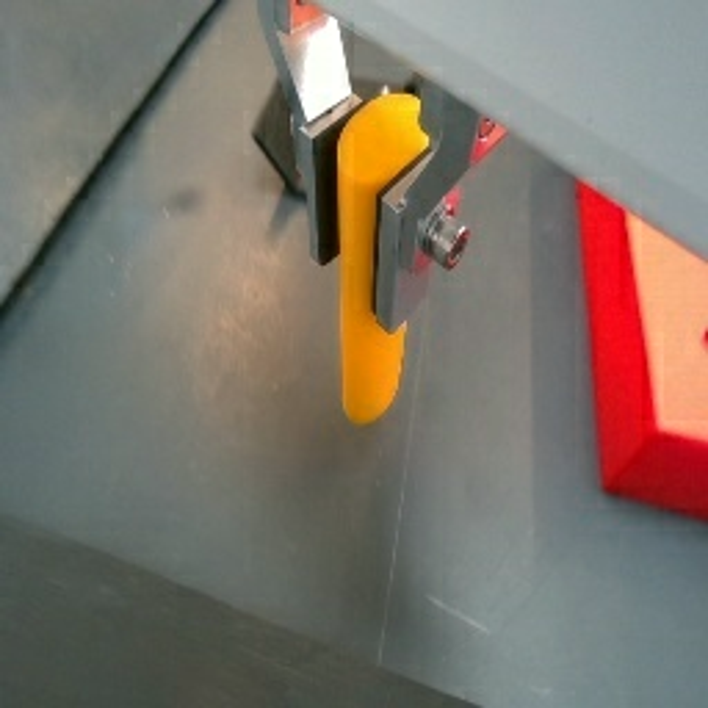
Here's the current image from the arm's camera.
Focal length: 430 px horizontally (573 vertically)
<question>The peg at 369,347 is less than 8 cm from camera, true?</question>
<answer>nope</answer>
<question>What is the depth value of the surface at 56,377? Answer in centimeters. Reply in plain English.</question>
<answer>The camera is 24.4 cm from the surface at 56,377.</answer>
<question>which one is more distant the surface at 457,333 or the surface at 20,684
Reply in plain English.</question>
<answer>the surface at 457,333</answer>
